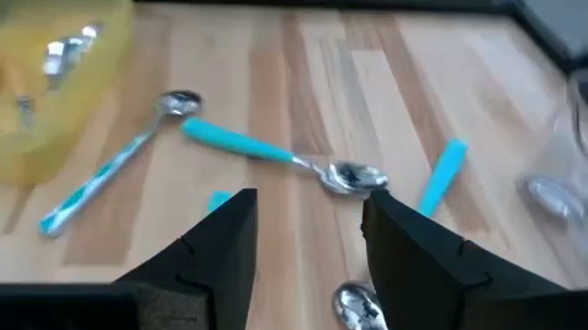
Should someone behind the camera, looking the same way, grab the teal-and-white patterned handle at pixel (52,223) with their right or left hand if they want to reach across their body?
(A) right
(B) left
A
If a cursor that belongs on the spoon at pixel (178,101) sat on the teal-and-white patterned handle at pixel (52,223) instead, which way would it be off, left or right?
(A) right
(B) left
B
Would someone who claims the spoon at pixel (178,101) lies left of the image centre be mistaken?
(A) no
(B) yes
A
